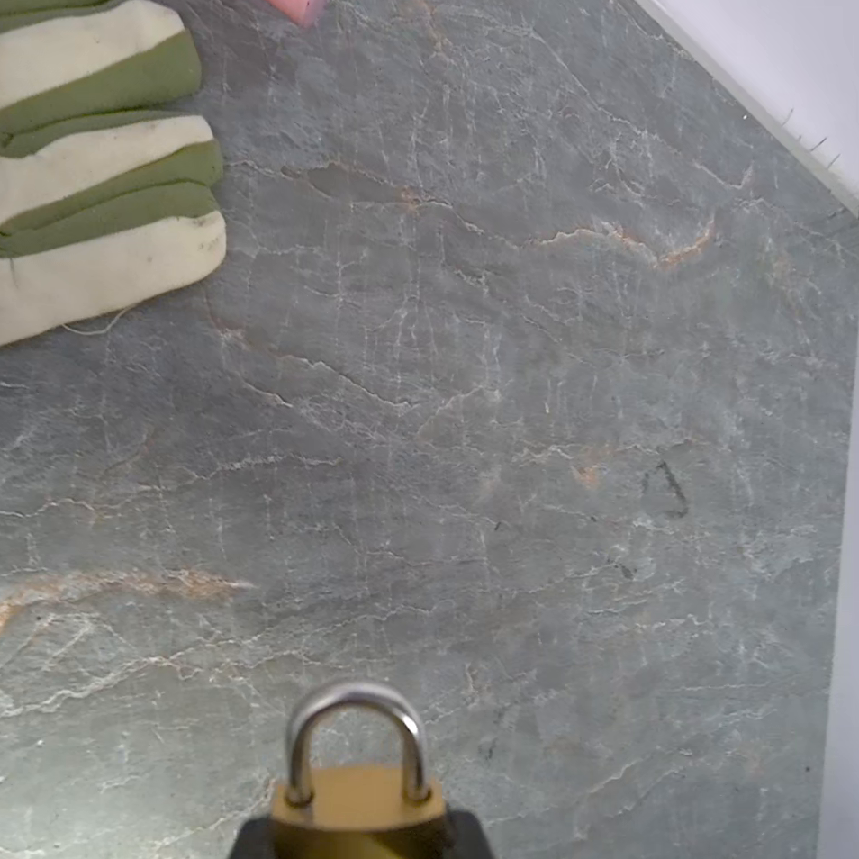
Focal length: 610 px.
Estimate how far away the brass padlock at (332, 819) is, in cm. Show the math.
Real size ≈ 2.4 cm
Opposite edges: (272, 819), (444, 819)
Size in pixels = 444 - 272 = 172 px
Distance = focal length · real size / size in pixels = 610 · 2.4 / 172 = 8.5 cm
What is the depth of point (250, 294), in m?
0.272
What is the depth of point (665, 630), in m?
0.399
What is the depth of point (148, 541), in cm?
24.9
